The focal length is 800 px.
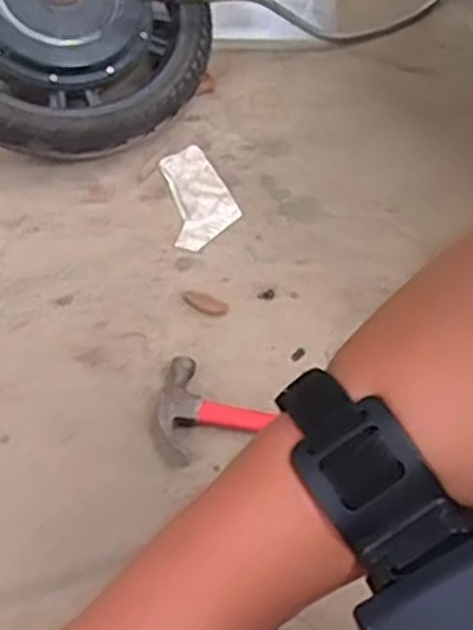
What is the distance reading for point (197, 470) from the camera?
0.793m

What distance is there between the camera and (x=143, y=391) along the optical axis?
0.842 metres

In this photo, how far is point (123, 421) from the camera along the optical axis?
81.9cm

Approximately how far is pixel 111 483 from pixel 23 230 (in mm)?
349

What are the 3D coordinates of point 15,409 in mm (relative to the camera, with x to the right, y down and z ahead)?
(-225, 96, 833)

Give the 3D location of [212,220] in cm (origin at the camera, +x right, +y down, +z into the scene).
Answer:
(-2.8, -11.5, 96.6)

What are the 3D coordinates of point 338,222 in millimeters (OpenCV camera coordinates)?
(127, -114, 985)

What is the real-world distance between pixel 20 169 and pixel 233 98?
0.303 m

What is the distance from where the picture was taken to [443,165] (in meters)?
1.042

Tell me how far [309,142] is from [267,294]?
0.249 meters

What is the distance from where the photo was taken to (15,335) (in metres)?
0.887

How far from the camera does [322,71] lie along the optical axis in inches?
44.37

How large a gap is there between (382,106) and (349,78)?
6.8 cm

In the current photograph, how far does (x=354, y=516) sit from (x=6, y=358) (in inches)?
26.54

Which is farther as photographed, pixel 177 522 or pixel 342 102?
pixel 342 102

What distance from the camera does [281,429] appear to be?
28.1 cm

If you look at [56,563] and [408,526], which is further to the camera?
[56,563]

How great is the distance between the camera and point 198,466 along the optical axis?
794 millimetres

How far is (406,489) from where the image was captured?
0.844ft

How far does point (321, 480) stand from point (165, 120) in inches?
32.74

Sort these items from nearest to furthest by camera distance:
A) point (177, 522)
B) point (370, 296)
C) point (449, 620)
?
1. point (449, 620)
2. point (177, 522)
3. point (370, 296)

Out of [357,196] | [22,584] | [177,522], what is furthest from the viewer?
[357,196]

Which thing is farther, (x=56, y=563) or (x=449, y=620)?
(x=56, y=563)
